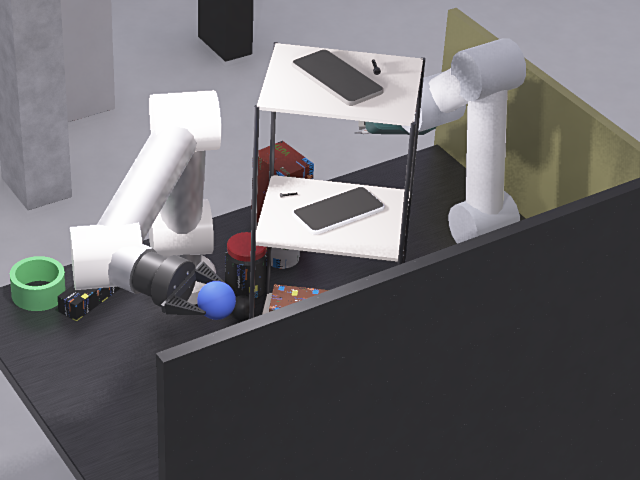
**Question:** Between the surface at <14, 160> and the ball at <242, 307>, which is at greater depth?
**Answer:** the surface at <14, 160>

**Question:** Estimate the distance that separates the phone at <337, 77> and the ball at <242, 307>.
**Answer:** ~0.51 m

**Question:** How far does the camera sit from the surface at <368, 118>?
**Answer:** ~2.39 m

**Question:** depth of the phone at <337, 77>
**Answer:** ~2.46 m

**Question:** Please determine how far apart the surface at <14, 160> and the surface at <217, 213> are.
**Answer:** ~0.57 m

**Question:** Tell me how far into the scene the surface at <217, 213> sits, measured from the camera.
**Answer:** ~4.43 m

